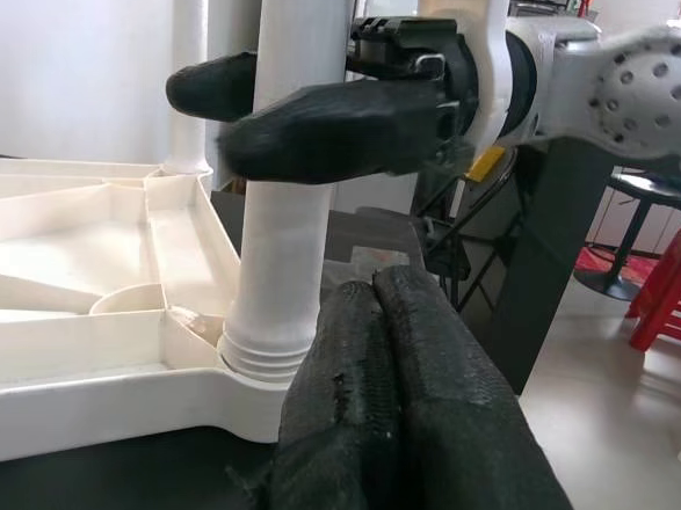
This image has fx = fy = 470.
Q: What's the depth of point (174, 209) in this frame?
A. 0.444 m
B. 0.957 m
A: A
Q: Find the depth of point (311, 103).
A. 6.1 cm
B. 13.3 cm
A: B
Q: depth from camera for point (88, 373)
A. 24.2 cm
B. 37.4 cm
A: A
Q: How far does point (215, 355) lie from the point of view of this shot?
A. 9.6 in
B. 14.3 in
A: A
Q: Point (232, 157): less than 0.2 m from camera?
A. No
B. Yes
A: B
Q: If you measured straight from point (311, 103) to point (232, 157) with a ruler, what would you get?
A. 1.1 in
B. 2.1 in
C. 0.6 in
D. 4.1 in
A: A
